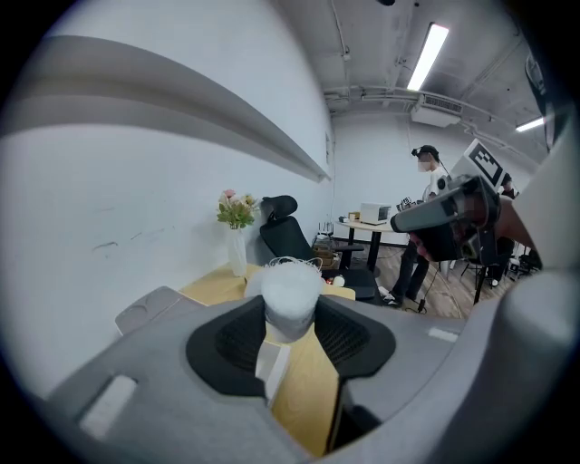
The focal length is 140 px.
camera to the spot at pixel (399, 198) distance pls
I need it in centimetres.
It's 259.4 cm away.
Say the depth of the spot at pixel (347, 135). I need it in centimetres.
Somewhere near 277.5 cm.
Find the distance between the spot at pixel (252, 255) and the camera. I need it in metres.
About 0.890 m.
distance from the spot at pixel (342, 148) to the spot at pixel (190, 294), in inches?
It comes to 145.0 in.
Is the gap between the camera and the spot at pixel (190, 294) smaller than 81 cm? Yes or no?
Yes
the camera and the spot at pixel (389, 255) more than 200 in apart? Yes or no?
No
